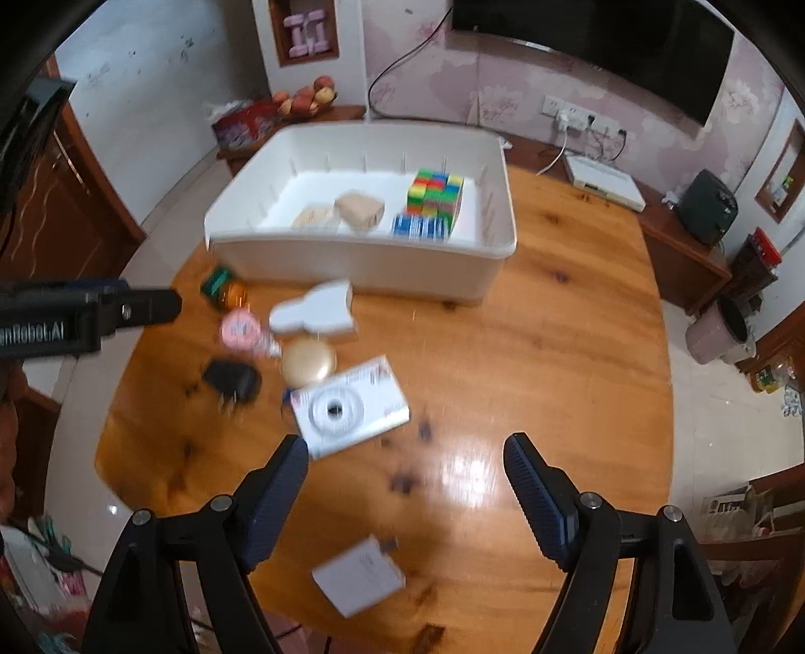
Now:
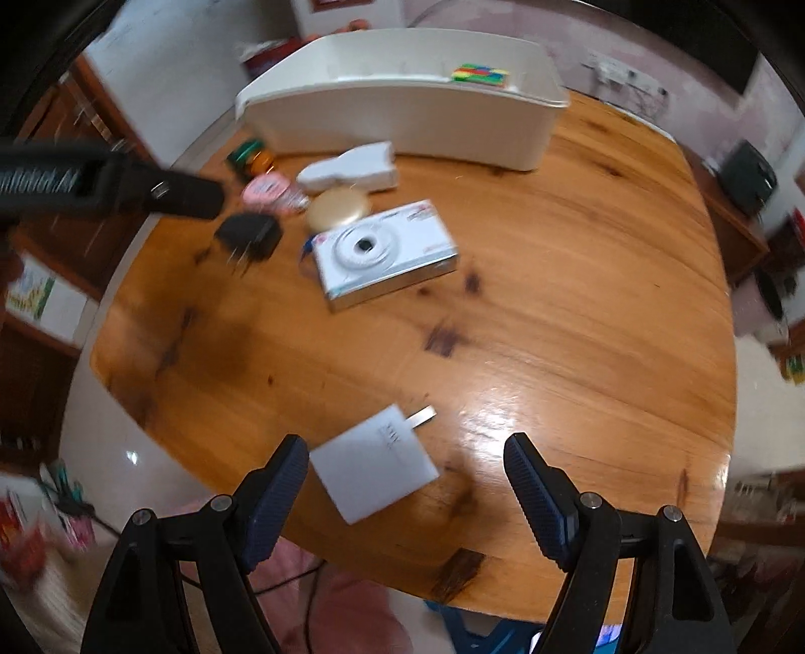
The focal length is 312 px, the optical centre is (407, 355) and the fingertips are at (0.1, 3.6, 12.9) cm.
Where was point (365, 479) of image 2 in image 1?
[353, 589]
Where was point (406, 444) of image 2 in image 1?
[381, 565]
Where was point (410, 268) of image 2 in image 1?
[373, 433]
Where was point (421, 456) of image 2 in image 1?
[392, 571]
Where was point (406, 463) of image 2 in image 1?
[381, 577]
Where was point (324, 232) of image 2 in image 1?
[299, 389]
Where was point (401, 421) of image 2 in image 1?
[376, 548]
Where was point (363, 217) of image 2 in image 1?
[330, 374]
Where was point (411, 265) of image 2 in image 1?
[374, 428]
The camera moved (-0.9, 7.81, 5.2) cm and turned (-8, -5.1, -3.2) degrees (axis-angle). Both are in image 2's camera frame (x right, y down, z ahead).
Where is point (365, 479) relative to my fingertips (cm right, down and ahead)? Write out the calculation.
Match in image 1: (353, 589)
Lens distortion: too large to triangulate
Estimated depth ≈ 14.8 cm
Right of the camera ≈ -2.1 cm
Down from the camera ≈ 6.3 cm
From the fingertips = (right, down, depth) − fingertips = (-2.1, 6.3, 14.8) − (0.1, 3.6, 12.9) = (-2.2, 2.7, 1.9) cm
Is that point where the fingertips would close? no
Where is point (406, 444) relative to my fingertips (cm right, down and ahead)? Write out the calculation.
Match in image 1: (381, 565)
Lens distortion: too large to triangulate
Estimated depth ≈ 15.2 cm
Right of the camera ≈ -0.1 cm
Down from the camera ≈ 4.5 cm
From the fingertips = (right, down, depth) − fingertips = (-0.1, 4.5, 15.2) − (0.1, 3.6, 12.9) = (-0.2, 0.9, 2.3) cm
Is that point where the fingertips would close? no
